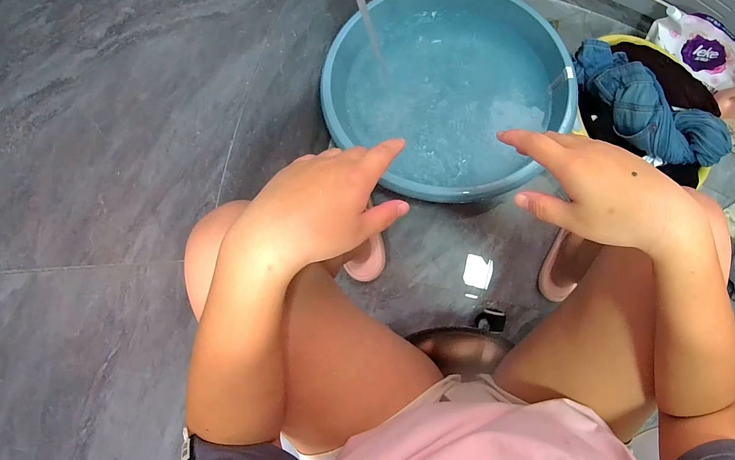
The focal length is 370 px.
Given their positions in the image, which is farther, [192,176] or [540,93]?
[540,93]

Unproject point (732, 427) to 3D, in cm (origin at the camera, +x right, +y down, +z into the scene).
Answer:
(30.4, 16.4, 15.6)

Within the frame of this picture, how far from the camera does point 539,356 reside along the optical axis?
14.89 inches

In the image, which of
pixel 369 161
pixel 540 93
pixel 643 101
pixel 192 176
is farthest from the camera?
pixel 540 93

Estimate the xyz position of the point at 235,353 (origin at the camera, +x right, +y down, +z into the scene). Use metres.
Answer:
(-0.097, 0.085, 0.241)

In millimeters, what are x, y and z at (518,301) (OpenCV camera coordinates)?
(309, 146, 701)

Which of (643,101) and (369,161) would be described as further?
(643,101)

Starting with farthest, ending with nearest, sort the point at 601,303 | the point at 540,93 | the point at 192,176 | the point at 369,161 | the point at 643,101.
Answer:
the point at 540,93 > the point at 643,101 > the point at 192,176 > the point at 601,303 > the point at 369,161

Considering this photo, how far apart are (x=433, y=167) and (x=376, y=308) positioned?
313mm

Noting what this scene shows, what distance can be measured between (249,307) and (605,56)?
70.8cm

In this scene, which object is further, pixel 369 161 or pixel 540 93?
pixel 540 93

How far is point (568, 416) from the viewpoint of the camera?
29.0 centimetres

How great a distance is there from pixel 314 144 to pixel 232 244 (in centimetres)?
50.1

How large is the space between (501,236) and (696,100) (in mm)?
518

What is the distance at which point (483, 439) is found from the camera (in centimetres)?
24.8

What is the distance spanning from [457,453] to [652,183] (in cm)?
24.8

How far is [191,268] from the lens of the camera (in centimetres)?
31.2

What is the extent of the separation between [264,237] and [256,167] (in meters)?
0.33

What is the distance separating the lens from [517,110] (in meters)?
0.66

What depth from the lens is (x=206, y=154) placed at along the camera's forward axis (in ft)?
1.30

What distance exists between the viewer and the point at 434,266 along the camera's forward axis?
29.35 inches

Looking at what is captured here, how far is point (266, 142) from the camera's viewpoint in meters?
0.53

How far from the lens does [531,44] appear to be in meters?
0.67
